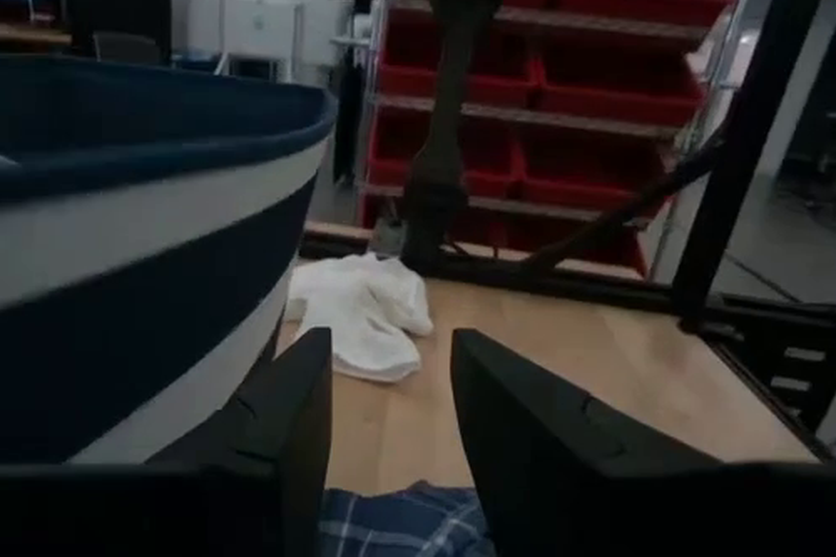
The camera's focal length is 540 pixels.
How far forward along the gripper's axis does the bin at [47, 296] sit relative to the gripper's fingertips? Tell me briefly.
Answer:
Still 2.9cm.
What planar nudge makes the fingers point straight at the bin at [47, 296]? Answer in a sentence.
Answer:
Move the gripper 8.6cm left and 0.0cm up.
